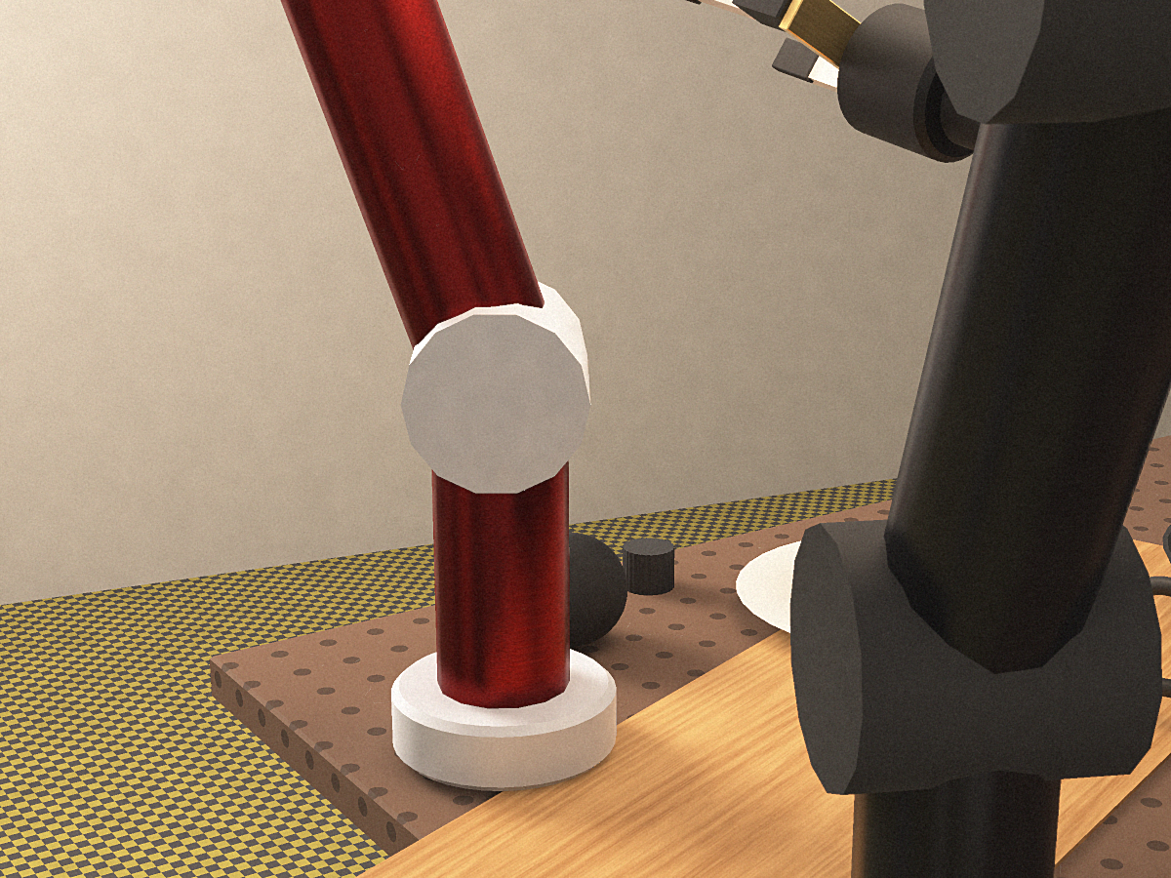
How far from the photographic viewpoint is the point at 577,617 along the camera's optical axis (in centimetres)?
108.0

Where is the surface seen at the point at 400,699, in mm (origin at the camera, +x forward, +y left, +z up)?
(955, 93, -132)

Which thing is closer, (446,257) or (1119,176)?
(1119,176)

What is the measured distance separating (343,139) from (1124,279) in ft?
1.531

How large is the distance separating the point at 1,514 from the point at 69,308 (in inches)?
15.77

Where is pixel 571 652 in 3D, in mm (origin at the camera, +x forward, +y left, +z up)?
(1010, 8, -114)

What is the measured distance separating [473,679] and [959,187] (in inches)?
130.75

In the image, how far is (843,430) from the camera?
13.534ft

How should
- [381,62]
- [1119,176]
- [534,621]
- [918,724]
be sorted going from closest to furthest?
[1119,176] → [918,724] → [381,62] → [534,621]

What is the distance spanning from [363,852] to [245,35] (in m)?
1.549

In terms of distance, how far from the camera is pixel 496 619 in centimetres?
92.8

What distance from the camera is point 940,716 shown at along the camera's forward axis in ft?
1.952

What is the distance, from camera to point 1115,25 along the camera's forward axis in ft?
1.398

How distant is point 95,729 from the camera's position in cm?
298.2

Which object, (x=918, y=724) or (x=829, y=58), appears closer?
(x=918, y=724)

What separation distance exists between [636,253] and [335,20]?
298.3 cm

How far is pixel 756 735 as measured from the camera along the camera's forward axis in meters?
0.992

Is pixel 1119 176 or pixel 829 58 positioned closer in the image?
pixel 1119 176

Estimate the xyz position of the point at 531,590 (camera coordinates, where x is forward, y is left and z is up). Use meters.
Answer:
(0.928, 0.027, -0.075)

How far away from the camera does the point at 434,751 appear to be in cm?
93.2

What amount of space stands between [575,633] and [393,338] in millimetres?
2616

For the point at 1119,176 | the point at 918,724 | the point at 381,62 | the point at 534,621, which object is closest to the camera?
the point at 1119,176

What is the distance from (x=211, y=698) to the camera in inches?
121.69
